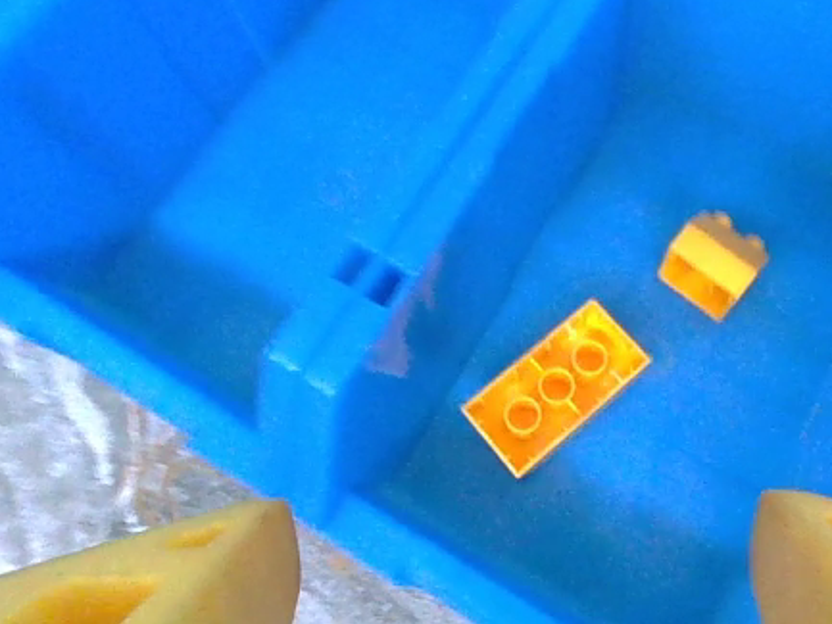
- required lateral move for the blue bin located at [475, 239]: Left.
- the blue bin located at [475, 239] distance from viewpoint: 23 cm.
